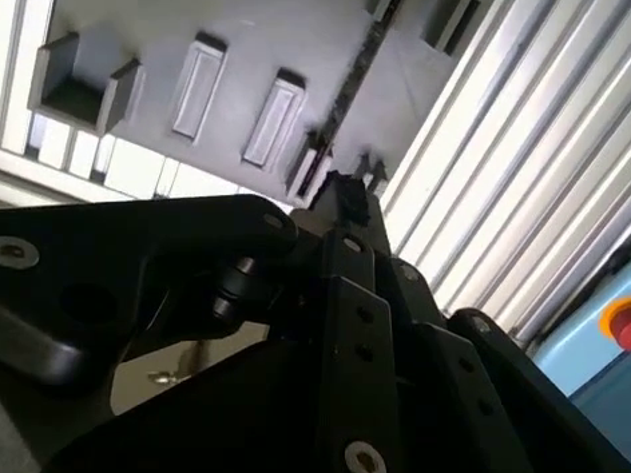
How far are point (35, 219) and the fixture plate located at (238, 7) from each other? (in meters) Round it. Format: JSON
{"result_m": 0.23}
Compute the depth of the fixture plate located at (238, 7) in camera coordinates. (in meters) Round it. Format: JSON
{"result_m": 0.27}
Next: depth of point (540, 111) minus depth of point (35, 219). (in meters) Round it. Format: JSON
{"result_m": 0.23}
